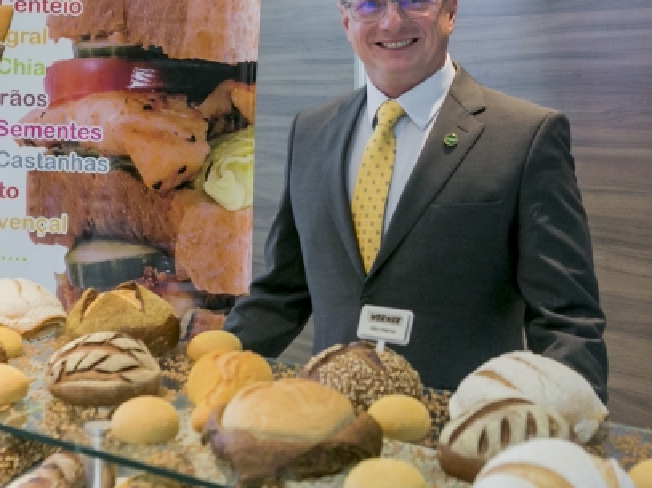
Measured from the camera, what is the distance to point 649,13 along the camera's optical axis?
2.66 meters

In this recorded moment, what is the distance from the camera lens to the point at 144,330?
3.81ft

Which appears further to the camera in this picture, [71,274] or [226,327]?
[71,274]

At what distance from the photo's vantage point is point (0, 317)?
1244 millimetres

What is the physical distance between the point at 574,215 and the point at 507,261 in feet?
0.51

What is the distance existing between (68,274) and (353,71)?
140 centimetres

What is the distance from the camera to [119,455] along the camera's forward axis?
33.9 inches

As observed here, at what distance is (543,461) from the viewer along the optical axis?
2.31ft

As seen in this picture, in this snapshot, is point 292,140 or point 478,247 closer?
point 478,247

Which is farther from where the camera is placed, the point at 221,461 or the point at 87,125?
the point at 87,125

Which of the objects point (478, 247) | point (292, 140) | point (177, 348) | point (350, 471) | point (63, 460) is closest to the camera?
point (350, 471)

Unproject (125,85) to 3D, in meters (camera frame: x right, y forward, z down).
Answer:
(-0.56, 2.67, -0.44)

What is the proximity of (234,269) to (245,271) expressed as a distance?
0.05 m

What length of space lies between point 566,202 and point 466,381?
1010mm

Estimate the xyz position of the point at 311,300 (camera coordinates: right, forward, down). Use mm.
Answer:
(-30, 2064, 118)

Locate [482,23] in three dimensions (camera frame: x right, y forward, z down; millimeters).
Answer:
(512, 3086, -720)

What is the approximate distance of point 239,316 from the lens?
1952 mm

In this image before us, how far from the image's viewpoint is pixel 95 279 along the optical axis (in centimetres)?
275

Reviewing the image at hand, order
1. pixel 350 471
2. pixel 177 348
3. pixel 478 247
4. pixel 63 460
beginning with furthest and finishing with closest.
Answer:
1. pixel 478 247
2. pixel 177 348
3. pixel 63 460
4. pixel 350 471

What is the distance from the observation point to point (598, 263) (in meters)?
2.84

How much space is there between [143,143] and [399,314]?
1.74 metres

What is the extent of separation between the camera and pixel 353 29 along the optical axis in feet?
6.48

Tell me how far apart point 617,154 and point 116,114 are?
1.44m
